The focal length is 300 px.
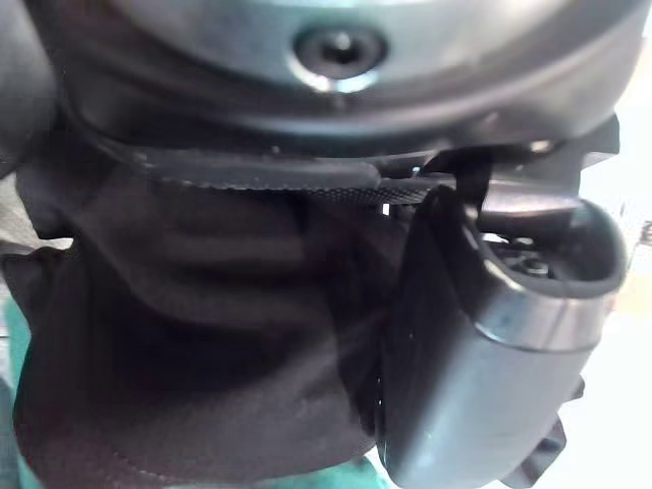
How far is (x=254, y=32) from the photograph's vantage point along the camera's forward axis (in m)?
0.039

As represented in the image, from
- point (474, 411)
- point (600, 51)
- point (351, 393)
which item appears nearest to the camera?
point (600, 51)

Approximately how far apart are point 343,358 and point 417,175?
51 millimetres

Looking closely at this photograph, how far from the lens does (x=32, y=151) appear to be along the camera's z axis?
7.2 centimetres

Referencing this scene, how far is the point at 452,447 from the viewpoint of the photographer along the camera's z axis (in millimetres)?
67

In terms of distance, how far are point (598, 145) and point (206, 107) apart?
0.069 m

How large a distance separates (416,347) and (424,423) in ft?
0.053

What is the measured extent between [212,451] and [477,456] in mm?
63

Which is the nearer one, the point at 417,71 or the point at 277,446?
the point at 417,71

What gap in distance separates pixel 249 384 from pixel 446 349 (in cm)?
4.9

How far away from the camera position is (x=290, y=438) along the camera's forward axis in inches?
3.14

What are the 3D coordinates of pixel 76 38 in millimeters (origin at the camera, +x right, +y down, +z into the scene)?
(-35, -30, 39)

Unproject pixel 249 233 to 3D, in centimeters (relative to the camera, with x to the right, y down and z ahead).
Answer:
(-2.6, -0.8, 8.8)

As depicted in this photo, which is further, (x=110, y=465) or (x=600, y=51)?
(x=110, y=465)

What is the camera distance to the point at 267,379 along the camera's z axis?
0.253ft

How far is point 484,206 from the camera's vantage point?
0.188ft

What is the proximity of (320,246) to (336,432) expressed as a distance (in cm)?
5.2

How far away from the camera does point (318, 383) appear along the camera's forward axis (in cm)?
8.1

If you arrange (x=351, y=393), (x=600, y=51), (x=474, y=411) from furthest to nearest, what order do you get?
(x=351, y=393) → (x=474, y=411) → (x=600, y=51)

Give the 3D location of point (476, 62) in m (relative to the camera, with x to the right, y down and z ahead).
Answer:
(0.019, -0.028, 0.042)

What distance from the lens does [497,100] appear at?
0.046 m

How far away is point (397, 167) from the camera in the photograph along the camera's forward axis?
6.0 centimetres

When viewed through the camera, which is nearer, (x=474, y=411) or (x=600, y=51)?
(x=600, y=51)
